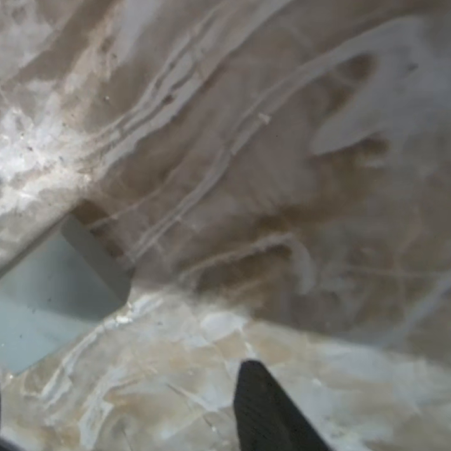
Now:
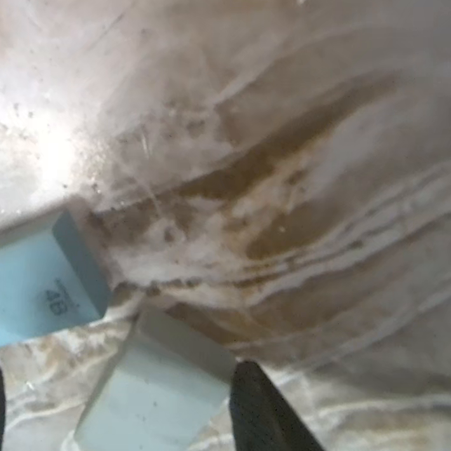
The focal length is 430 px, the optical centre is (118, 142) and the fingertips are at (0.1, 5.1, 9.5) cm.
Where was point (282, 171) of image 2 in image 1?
[95, 41]
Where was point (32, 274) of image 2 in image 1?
out of view
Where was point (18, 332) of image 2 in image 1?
out of view
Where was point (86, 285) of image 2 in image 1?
out of view
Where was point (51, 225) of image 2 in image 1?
out of view
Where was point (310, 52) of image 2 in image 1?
out of view
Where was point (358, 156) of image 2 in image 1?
[149, 14]
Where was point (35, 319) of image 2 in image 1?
out of view
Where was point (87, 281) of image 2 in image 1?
out of view
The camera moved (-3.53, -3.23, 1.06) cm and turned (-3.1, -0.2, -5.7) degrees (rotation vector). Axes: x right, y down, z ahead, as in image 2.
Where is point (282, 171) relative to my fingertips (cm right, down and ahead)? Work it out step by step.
In image 1: (95, 41)
Lens distortion: small
Without the rotation = (95, 41) rotated by (3.1, 0.2, 5.7) degrees = (108, 14)
Disparity in x = 108 - 282 = -174 px
Pixels from centre = 108 - 118 = -10 px
Depth = (focal length × move right - pixels from centre × move ahead) / disparity = (430 × (-3.53) - (-10) × 1.06) / (-174) = (-1517.9 - (-10.6)) / (-174) = -1507.3 / (-174) = 8.7 cm
Right of the camera = (x - centre x) × depth / focal length = (282 - 118) × 8.7 / 430 = 3.3 cm
Down from the camera = (y - centre y) × depth / focal length = (171 - 142) × 8.7 / 430 = 0.6 cm
From the fingertips = (right, down, depth) - fingertips = (3.3, 0.6, 8.7) - (0.1, 5.1, 9.5) = (3.2, -4.5, -0.8) cm
Between the fingers? no
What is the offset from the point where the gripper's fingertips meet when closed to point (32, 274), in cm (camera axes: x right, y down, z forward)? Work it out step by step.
In image 1: out of view, so can't triangulate
Depth by eye ≈ 10.0 cm
Right of the camera ≈ -2.0 cm
Down from the camera ≈ 2.9 cm
From the fingertips = (right, down, depth) - fingertips = (-2.0, 2.9, 10.0) - (0.1, 5.1, 9.5) = (-2.1, -2.2, 0.5) cm
Between the fingers? maybe
